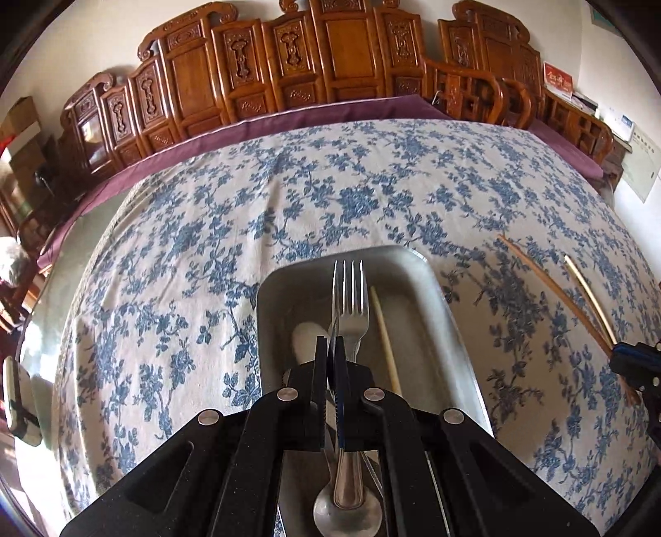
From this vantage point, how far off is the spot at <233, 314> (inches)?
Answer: Roughly 8.8 in.
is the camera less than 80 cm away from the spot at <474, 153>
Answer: Yes.
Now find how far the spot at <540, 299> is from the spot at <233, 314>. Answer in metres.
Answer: The distance is about 0.309 m.
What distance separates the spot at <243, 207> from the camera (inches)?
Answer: 12.5 in or so.
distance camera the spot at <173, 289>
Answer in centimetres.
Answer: That's 25.1 cm.
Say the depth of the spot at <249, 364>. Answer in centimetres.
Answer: 19.7 cm from the camera.
